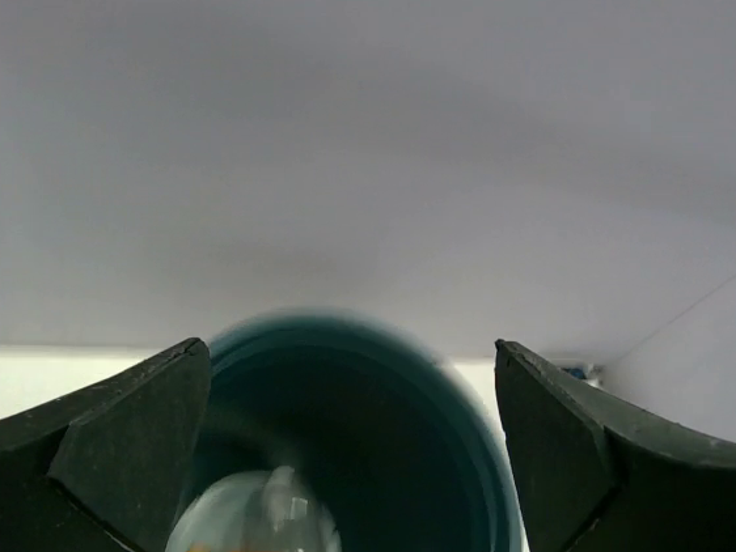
Q: How far away does pixel x=444, y=178 sit from the point where this was shot, in m? Reply in plain English.
A: The distance between the lens and pixel x=444, y=178 is 0.443m.
Q: For this image, determine the depth of pixel x=468, y=54. Measure in m. Reply in plain English.
A: Looking through the camera, pixel x=468, y=54 is about 0.357m away.
Q: What's the camera's distance to pixel x=45, y=169, in m? Reply in plain English.
A: Along the camera's viewing axis, pixel x=45, y=169 is 0.351m out.
